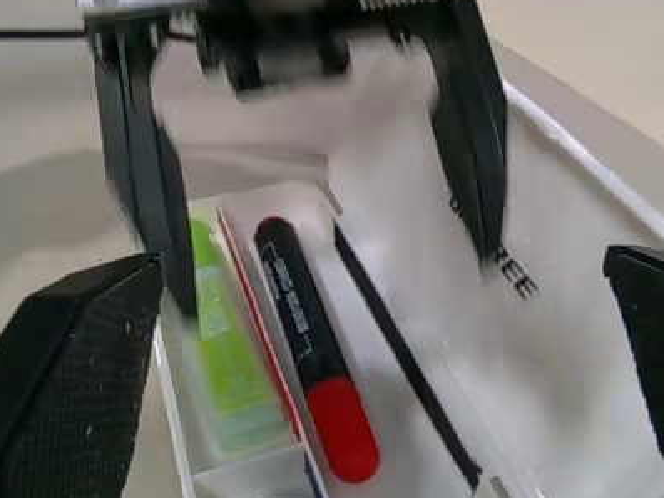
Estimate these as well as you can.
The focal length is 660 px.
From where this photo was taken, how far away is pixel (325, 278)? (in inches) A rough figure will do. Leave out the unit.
12

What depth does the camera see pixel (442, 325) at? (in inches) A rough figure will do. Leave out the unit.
9

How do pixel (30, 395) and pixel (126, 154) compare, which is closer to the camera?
pixel (30, 395)

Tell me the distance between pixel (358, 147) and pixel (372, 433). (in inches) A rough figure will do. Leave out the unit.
5

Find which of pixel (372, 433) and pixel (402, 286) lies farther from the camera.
pixel (402, 286)

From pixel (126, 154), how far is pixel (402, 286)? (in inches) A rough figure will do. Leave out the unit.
5

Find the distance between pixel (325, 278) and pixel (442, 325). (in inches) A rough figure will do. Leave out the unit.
3

